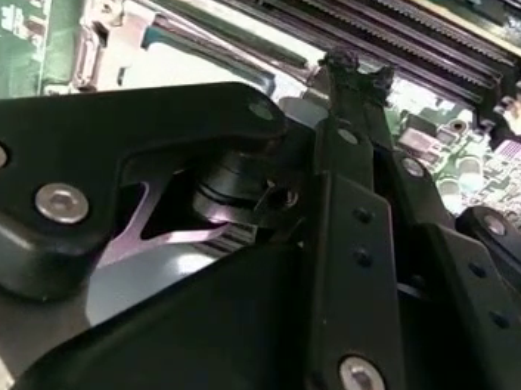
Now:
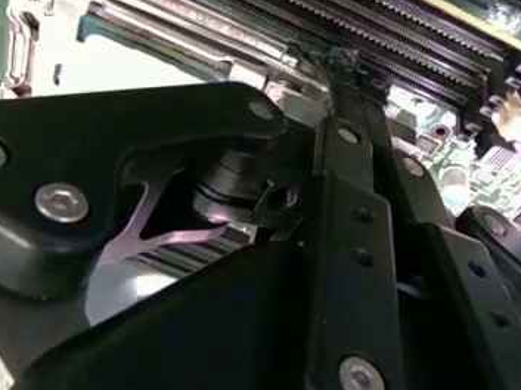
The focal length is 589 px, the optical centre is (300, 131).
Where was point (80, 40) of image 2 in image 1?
[144, 47]
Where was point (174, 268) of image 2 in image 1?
[214, 248]
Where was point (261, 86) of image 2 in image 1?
[303, 87]
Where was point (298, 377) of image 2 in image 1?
on the gripper
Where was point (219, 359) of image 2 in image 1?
on the gripper
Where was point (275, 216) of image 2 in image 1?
on the gripper
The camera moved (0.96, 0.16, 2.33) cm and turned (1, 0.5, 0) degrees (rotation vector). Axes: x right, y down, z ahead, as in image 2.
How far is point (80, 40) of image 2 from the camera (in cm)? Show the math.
Match in image 1: (144, 47)
Lens distortion: small
Without the rotation = (144, 47) rotated by (-1, -0.5, 0) degrees = (139, 57)
Parallax in x = 139 - 80 = 59 px
Pixels from centre = 139 - 300 = -161 px
Depth = (focal length * move right - pixels from centre * move ahead) / parallax = (589 * 0.96 - (-161) * 2.33) / 59 = (565.44 - (-375.13)) / 59 = 940.57 / 59 = 15.9 cm
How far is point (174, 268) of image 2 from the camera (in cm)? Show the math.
Match in image 1: (214, 248)
Lens distortion: small
Without the rotation = (214, 248) rotated by (-1, -0.5, 0) degrees = (208, 259)
Parallax in x = 208 - 174 = 34 px
Pixels from centre = 208 - 300 = -92 px
Depth = (focal length * move right - pixels from centre * move ahead) / parallax = (589 * 0.96 - (-92) * 2.33) / 34 = (565.44 - (-214.36)) / 34 = 779.8 / 34 = 22.9 cm
